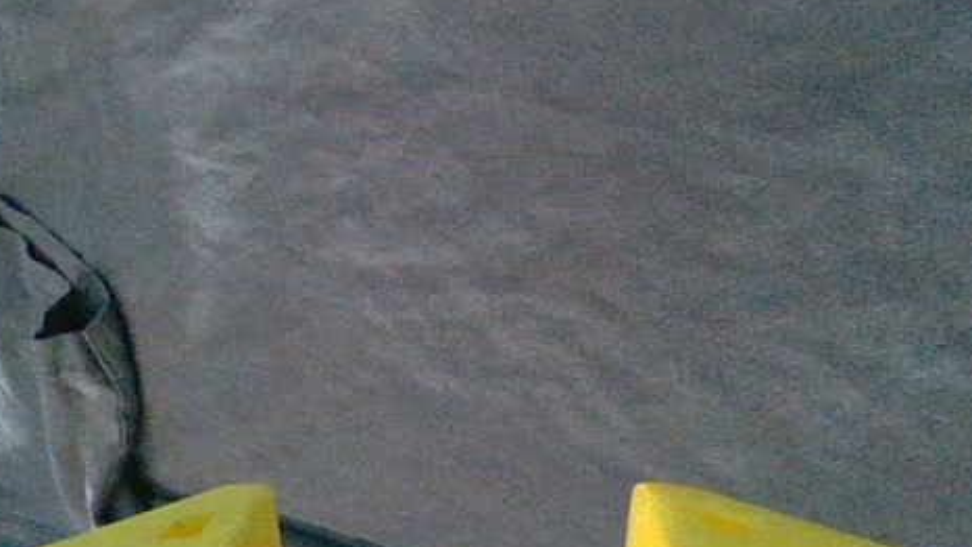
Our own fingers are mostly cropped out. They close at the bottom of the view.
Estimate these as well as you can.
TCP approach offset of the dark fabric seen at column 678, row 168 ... 0.13 meters
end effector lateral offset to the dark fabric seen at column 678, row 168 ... right 0.06 meters
